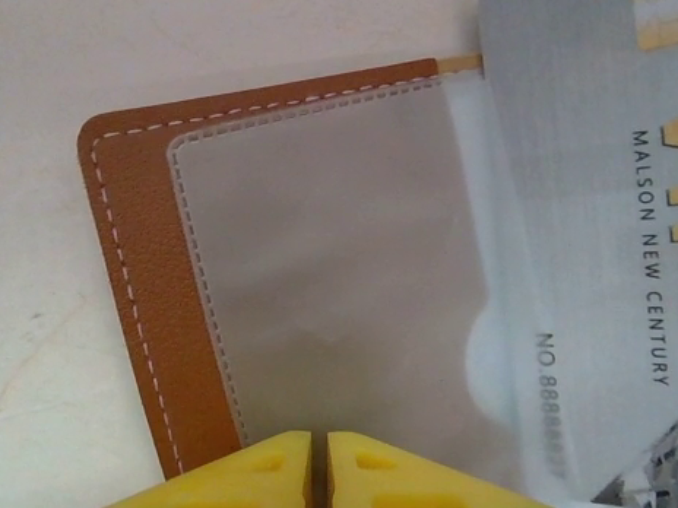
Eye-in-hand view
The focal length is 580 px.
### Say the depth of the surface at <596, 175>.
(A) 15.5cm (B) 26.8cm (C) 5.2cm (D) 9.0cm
(D) 9.0cm

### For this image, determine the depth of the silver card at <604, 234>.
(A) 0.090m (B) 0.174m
(A) 0.090m

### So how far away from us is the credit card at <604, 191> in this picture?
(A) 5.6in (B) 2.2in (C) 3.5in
(C) 3.5in

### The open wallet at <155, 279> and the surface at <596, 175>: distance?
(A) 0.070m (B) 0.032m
(A) 0.070m

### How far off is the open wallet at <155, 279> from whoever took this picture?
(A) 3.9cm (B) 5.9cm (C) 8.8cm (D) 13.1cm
(C) 8.8cm

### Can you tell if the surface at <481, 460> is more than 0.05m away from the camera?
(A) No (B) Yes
(B) Yes

